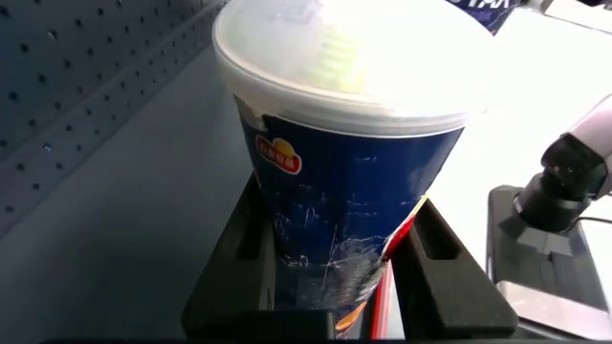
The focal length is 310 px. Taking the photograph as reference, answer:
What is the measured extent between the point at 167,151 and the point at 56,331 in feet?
0.565

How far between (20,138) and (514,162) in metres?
0.830

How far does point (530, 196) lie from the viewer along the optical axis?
1.681ft

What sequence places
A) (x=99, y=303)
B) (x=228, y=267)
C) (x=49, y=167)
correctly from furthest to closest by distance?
1. (x=49, y=167)
2. (x=99, y=303)
3. (x=228, y=267)

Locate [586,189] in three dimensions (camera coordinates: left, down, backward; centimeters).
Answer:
(-39.0, 1.6, -43.3)

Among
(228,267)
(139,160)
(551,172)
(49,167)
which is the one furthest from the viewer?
(551,172)

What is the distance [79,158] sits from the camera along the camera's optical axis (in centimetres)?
28.9

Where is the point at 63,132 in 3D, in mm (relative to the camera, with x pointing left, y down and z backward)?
(209, -39, -267)

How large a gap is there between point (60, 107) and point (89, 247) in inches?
4.69

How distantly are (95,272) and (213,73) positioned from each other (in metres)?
0.291

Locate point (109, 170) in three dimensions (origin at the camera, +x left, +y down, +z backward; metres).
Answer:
(0.184, -0.007, -0.291)

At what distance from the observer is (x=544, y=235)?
507 mm

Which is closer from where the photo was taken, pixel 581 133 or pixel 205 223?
pixel 205 223

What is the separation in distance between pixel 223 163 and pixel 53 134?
0.141m

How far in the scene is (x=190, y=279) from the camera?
23.8 cm

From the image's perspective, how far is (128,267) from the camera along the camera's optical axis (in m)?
0.236

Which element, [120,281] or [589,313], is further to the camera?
[589,313]

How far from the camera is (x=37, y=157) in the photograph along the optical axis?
0.817ft

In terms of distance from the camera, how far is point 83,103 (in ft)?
0.916

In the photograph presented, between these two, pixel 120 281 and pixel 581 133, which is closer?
pixel 120 281

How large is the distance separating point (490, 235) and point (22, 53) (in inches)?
24.85

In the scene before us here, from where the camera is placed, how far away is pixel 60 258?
0.232m

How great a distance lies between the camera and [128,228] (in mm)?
255
